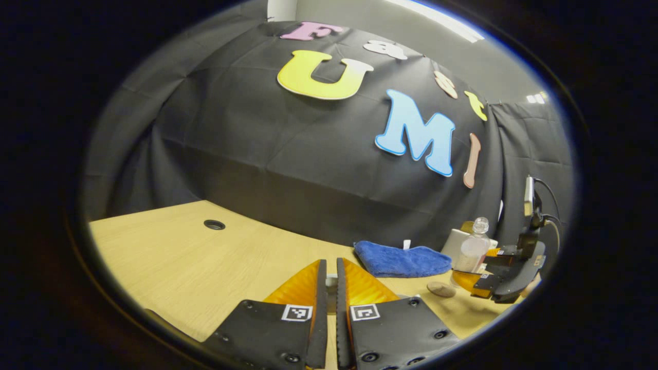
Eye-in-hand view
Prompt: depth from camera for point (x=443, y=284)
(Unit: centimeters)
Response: Its depth is about 29.7 centimeters.

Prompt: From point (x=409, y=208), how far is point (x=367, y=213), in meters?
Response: That's roughly 0.165 meters.

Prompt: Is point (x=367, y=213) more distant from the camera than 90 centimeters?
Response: no

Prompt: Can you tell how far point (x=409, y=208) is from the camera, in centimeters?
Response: Close to 53.7 centimeters.

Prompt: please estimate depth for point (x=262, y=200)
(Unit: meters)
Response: 0.483 meters.

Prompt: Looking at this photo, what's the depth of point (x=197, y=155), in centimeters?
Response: Looks like 43.8 centimeters.

